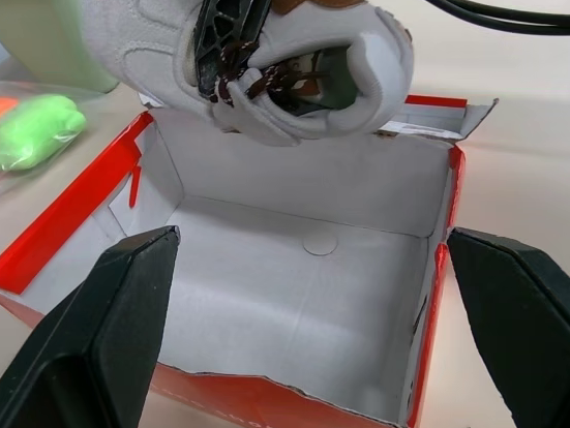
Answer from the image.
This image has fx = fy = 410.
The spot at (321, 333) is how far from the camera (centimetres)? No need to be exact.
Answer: 22
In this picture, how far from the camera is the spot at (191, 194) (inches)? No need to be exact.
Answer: 12
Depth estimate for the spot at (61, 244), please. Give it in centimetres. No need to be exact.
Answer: 21
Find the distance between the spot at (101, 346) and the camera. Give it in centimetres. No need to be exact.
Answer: 6
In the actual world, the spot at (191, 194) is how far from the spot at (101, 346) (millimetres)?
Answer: 258
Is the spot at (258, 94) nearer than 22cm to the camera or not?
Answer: Yes
